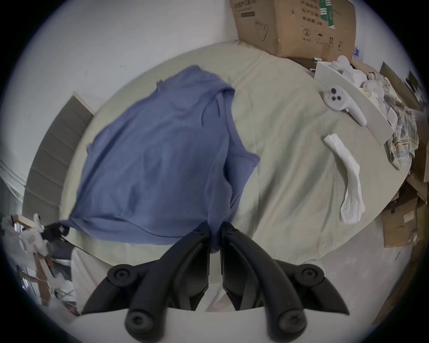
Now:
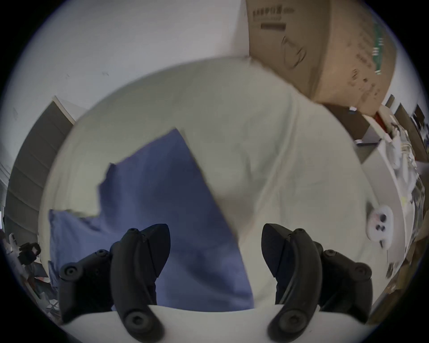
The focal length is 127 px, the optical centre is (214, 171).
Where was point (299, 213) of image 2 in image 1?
[257, 85]
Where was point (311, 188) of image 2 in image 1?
[264, 79]
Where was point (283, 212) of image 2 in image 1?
[247, 85]
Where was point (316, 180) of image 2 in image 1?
[268, 77]
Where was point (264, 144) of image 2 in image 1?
[238, 71]
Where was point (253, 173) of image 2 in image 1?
[232, 78]
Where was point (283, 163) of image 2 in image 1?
[248, 74]
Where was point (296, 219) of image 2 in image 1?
[255, 87]
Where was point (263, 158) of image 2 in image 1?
[237, 74]
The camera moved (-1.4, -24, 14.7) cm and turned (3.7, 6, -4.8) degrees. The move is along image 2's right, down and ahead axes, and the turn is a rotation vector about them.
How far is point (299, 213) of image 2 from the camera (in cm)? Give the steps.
Same point in image 1: (257, 85)
Lens distortion: too large to triangulate
Depth by eye ≈ 13.2 cm
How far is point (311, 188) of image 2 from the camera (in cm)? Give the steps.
Same point in image 1: (264, 79)
Lens distortion: too large to triangulate
Depth by eye ≈ 14.5 cm
